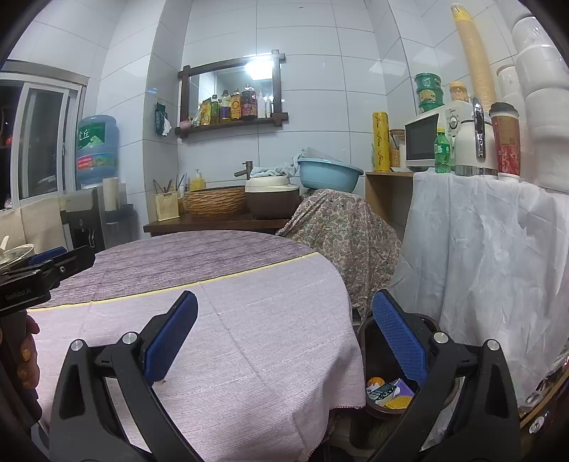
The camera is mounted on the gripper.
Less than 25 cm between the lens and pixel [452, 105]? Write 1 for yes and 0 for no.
0
